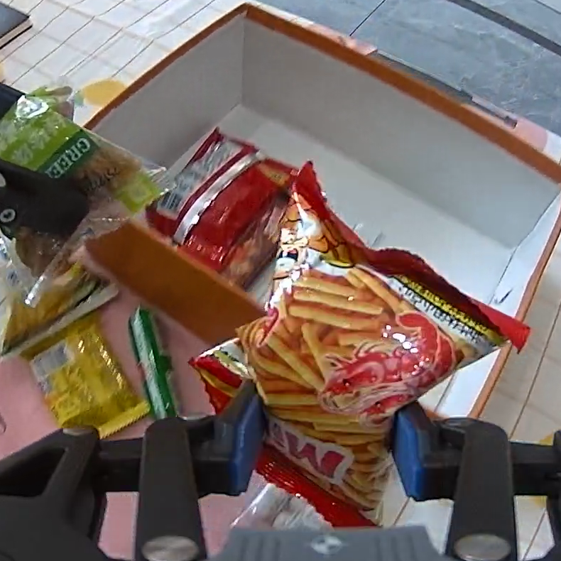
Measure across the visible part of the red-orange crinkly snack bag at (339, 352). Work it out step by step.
Real span ≈ 5.8 cm
Edges: (271, 444), (413, 255)
Span in pixels = √((413 − 271)² + (444 − 255)²) = 236 px
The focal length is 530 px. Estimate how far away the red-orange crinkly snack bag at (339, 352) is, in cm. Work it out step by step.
Depth = focal length × real span / span in pixels = 530 × 5.8 / 236 = 13.0 cm
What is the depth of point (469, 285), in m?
0.42
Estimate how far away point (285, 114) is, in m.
0.46
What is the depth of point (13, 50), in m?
0.49
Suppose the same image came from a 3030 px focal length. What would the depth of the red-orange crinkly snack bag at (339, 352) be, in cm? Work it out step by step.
Depth = focal length × real span / span in pixels = 3030 × 5.8 / 236 = 74.5 cm
